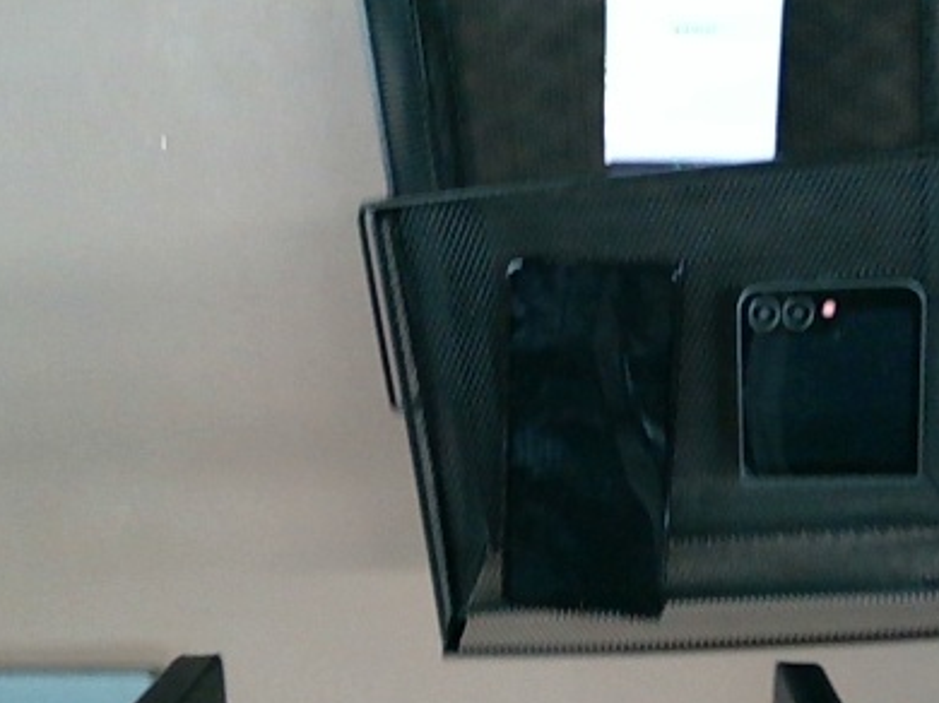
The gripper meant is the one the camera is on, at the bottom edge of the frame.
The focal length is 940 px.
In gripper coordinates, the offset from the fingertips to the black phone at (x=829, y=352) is 11.5cm right, 3.3cm up and 20.6cm forward.
